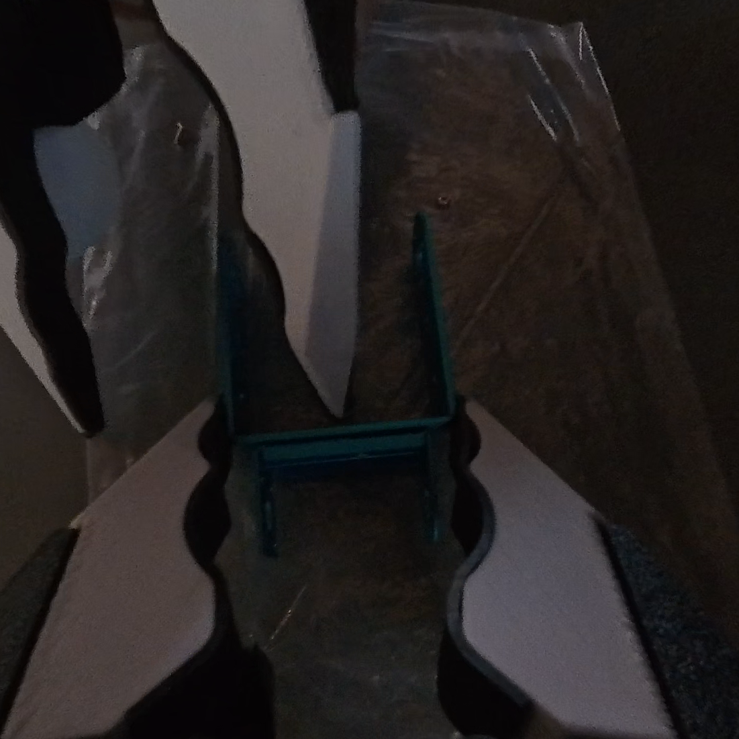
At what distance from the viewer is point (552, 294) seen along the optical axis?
0.572 feet

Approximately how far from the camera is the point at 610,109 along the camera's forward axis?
0.659 ft

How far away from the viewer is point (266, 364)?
0.534ft

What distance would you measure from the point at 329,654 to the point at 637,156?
0.602 feet

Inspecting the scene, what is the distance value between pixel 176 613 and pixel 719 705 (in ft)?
0.23

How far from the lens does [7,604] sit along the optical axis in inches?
2.74

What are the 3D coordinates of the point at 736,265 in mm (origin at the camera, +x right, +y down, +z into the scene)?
(112, -29, 180)

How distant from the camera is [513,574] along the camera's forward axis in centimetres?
7.9

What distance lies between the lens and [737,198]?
0.620 feet

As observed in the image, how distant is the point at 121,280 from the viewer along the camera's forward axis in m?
0.17

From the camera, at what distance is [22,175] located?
0.403 feet

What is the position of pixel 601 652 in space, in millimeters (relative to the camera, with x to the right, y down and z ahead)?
(30, 37, 67)

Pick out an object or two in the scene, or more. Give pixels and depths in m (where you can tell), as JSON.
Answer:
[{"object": "clear plastic bag", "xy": [539, 227]}, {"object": "blue U-shaped metal bracket", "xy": [340, 437], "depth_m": 0.130}]
